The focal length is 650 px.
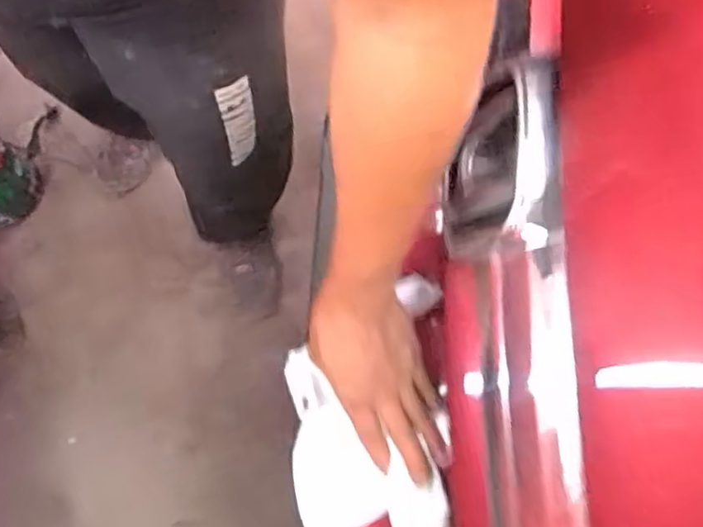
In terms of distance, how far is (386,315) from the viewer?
0.531 m

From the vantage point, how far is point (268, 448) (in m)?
1.164

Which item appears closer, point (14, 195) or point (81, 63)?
point (81, 63)

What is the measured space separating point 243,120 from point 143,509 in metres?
0.819

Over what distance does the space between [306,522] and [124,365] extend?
0.716m

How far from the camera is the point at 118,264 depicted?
1224mm

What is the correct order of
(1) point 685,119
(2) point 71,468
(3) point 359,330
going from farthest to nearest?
(2) point 71,468 → (3) point 359,330 → (1) point 685,119

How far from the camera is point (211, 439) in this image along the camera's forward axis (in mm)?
1182

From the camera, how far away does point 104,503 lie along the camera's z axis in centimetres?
113.0

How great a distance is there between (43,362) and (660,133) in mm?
1104

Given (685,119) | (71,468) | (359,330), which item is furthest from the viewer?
(71,468)

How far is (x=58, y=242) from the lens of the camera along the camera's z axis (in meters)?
1.203

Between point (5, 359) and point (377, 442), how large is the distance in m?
0.885

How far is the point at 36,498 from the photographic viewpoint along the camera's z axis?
1.118 metres

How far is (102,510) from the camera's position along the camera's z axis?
1127 mm

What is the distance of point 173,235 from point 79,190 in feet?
0.640

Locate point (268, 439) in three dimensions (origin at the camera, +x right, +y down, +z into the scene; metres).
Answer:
(-0.151, 0.317, 1.167)

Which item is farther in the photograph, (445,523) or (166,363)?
(166,363)

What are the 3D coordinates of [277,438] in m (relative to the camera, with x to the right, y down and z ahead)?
(-0.133, 0.313, 1.162)

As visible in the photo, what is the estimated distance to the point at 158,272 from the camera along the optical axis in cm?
123.4

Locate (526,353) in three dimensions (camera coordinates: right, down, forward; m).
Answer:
(0.105, 0.054, 0.401)

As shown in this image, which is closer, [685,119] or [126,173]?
[685,119]

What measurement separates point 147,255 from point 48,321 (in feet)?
0.717
